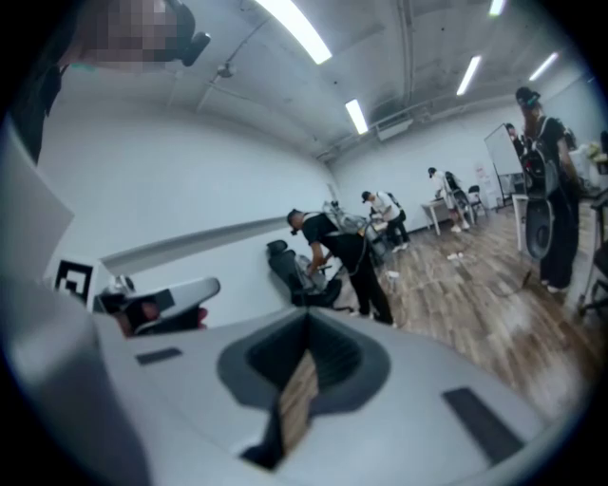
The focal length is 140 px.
Question: What is the depth value of pixel (277, 157)? Give it in meters.
Answer: around 2.3 metres

Question: What's the length of the vector from pixel (196, 200) to pixel (224, 119)? Give it in meters.
Answer: around 1.5 metres

Question: Does pixel (224, 119) or pixel (384, 303) sit farther from the camera?
Answer: pixel (224, 119)

